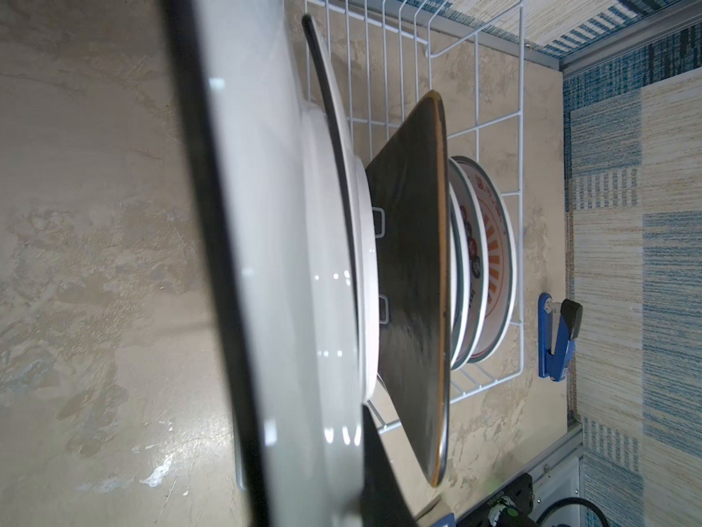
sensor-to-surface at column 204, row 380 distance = 29 centimeters
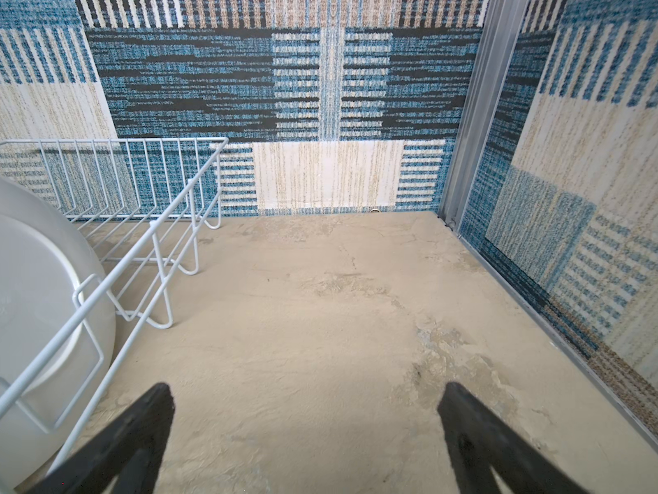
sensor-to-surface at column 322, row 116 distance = 44 centimeters
